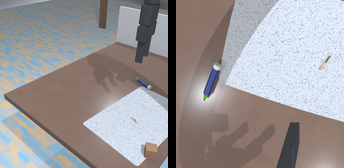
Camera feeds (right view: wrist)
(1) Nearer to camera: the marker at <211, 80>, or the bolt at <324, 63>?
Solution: The nearer one is the bolt.
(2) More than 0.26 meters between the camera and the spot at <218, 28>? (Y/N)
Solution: Y.
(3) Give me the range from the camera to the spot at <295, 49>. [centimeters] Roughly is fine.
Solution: Looks like 41 centimeters.
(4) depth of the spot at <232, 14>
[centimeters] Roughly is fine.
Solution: About 43 centimeters from the camera.
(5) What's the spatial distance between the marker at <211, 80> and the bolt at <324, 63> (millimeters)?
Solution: It's about 269 millimeters.
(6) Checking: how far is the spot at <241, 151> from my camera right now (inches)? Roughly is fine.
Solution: I'd estimate 21 inches.
